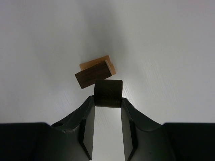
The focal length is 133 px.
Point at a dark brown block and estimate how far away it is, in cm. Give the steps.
Location: (107, 93)
Edge pixels: (107, 107), (108, 79)
Span in pixels = √((108 − 107)² + (107 − 79)²) = 28 px
Real span ≈ 3.1 cm
Depth = focal length × real span ÷ span in pixels = 133 × 3.1 ÷ 28 = 14.7 cm
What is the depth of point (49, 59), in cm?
33.0
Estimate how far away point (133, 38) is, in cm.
32.0
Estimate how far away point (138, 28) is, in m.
0.316
